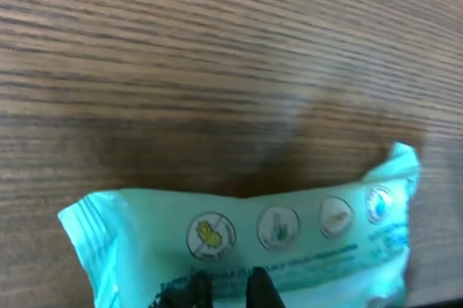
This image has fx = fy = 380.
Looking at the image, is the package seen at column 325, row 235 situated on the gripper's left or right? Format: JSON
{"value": "right"}
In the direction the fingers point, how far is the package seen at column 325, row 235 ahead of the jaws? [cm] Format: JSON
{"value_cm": 2.9}
